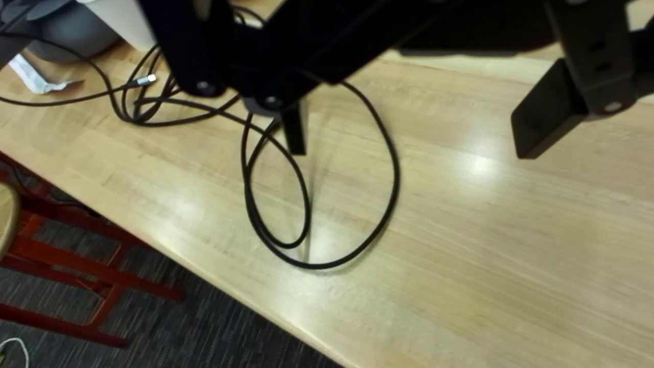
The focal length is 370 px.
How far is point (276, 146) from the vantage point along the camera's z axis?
305 mm

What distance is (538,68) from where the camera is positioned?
0.857 ft

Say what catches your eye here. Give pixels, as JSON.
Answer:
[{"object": "black cable", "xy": [250, 201]}, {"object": "silver metal plug", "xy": [146, 79]}]
